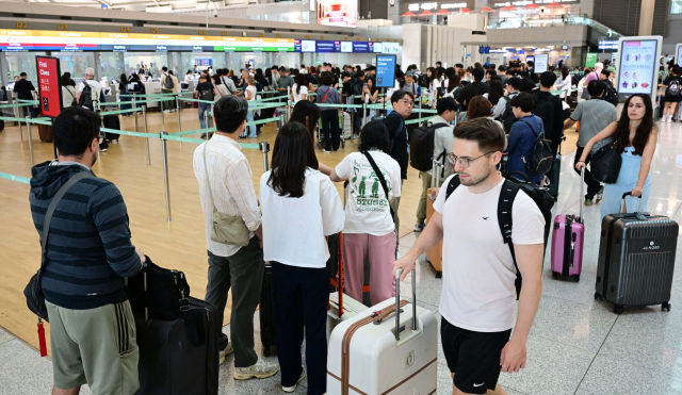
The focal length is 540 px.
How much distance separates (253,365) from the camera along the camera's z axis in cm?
316

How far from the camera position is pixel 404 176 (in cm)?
487

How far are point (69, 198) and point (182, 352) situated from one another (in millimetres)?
823

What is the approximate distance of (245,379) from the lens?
3.14 m

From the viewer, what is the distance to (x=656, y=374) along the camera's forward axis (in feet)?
10.5

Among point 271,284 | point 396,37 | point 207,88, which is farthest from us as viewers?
point 396,37

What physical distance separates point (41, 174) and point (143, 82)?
1816cm

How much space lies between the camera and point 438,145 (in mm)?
5102

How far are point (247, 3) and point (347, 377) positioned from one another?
37.4 meters

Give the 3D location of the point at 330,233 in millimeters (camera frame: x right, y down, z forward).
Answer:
(-51, 184, 2750)

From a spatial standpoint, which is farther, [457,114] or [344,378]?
[457,114]

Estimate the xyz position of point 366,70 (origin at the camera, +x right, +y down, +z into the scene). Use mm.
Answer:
(724, -3665, 15656)

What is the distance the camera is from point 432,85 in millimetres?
13078

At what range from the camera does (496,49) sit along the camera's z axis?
121ft

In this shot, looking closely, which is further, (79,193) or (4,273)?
(4,273)

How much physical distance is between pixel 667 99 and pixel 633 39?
7.58 m

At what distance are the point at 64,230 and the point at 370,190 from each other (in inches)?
69.4

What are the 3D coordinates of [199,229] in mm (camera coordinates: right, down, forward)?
(-1582, 358, 6070)

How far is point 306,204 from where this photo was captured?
2654mm

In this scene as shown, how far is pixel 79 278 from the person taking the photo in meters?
2.19

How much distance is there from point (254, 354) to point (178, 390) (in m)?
0.79

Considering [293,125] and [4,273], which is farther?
[4,273]

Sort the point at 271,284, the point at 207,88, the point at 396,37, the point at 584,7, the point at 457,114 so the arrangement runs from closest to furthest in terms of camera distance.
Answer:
the point at 271,284 → the point at 457,114 → the point at 207,88 → the point at 396,37 → the point at 584,7
